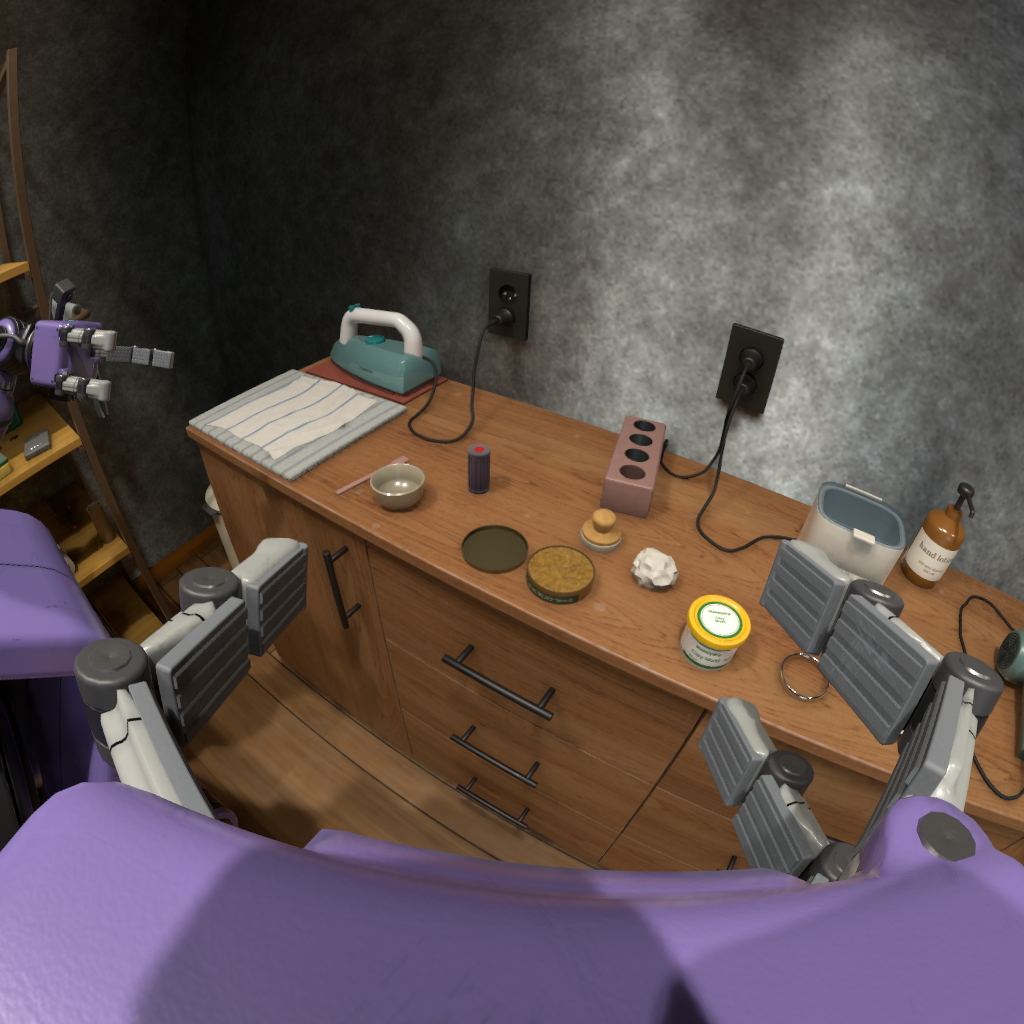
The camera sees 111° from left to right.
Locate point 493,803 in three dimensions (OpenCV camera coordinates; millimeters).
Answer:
(-41, 643, 1043)

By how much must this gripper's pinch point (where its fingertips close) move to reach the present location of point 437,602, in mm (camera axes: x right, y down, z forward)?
(-105, 92, 553)

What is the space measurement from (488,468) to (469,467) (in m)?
0.027

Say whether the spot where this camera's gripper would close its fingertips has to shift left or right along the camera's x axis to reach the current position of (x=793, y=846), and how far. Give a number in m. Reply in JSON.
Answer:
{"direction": "right", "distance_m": 0.060}

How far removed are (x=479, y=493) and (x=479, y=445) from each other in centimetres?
6.9

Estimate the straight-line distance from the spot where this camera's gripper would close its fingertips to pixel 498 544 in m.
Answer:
0.523

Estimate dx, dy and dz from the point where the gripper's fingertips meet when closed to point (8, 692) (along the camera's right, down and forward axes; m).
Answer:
(-0.250, 0.058, 0.018)

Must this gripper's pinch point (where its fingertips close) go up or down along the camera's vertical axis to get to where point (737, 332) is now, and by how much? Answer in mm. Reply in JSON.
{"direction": "up", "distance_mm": 294}

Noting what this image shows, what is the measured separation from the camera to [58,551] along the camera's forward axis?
0.162 m

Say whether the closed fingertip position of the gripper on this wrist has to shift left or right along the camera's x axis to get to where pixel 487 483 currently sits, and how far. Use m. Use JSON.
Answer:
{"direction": "left", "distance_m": 0.040}

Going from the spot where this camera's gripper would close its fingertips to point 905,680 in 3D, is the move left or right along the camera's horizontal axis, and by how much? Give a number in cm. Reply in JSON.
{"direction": "right", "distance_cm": 6.9}

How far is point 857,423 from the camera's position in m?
0.668

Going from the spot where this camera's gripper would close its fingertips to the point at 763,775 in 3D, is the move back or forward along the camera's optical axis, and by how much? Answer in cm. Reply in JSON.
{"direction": "back", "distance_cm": 2.8}

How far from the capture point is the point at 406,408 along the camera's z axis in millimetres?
928

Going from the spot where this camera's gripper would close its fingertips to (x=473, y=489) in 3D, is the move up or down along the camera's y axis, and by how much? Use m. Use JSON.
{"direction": "up", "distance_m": 0.062}

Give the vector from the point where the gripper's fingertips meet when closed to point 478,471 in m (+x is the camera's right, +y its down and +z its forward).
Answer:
(-0.051, -0.086, 0.582)

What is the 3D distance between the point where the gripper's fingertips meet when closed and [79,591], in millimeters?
163

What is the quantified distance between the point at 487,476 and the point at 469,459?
0.036m

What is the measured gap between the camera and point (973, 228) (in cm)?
42.7

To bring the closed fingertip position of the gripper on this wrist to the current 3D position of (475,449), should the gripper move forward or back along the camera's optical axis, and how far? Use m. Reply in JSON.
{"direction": "forward", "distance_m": 0.575}
